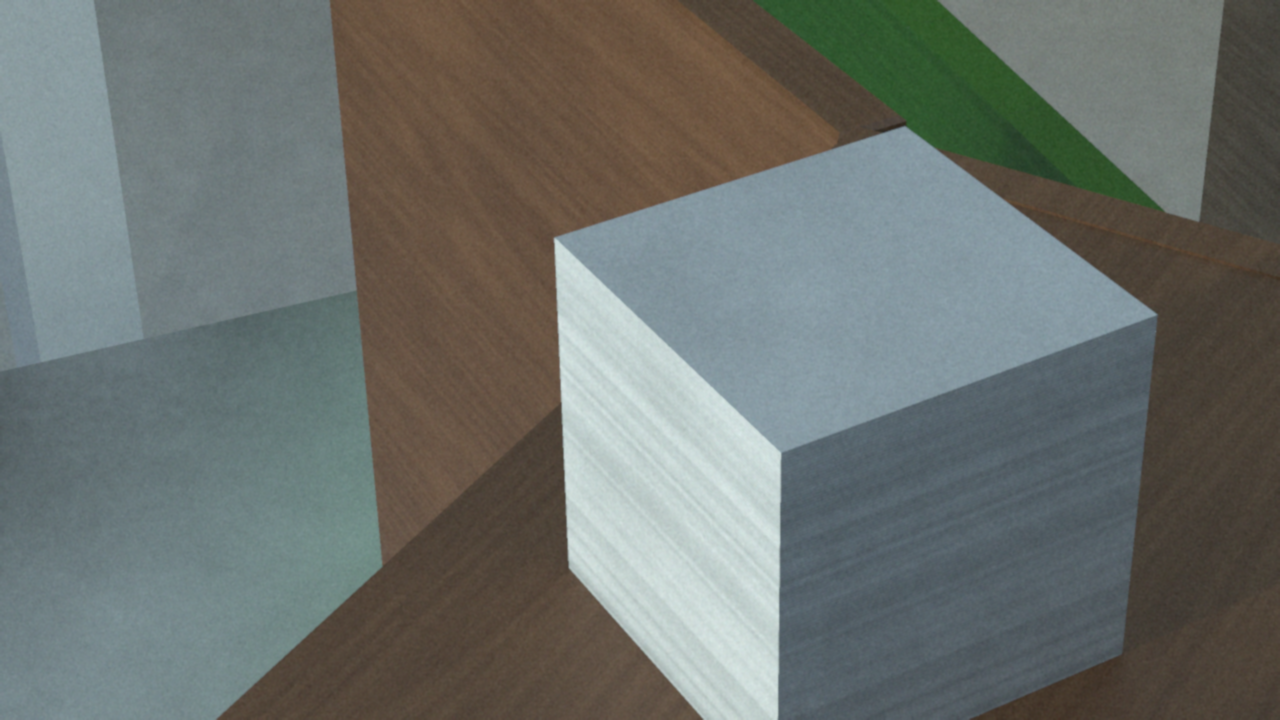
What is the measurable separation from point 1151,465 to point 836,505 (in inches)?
3.57

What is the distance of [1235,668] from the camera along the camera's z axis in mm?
355

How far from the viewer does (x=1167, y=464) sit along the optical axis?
39.1 centimetres

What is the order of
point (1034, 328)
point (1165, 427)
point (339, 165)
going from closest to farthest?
1. point (1034, 328)
2. point (1165, 427)
3. point (339, 165)

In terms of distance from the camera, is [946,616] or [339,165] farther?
[339,165]

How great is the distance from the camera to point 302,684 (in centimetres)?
35.6

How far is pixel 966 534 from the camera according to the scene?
32.9 centimetres

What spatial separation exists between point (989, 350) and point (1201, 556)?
69 mm

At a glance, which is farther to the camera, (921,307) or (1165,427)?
(1165,427)

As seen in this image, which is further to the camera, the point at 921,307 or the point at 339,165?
the point at 339,165

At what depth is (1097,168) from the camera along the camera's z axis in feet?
3.222

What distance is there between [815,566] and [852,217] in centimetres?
5.1

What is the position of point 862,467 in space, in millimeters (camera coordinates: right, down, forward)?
(25, 12, 314)

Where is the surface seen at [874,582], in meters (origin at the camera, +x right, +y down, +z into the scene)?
(0.028, 0.026, 0.325)

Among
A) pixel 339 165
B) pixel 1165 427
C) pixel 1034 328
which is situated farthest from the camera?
pixel 339 165

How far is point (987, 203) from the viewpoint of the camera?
0.349 metres

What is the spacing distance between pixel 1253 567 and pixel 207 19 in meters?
2.978

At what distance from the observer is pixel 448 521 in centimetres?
38.3

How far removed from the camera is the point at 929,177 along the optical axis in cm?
35.4

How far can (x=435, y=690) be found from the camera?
35.4cm

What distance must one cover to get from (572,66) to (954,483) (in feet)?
0.834

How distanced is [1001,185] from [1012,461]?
0.439ft

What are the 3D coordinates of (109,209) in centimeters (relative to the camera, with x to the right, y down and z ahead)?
(-39.6, -11.2, 205.4)
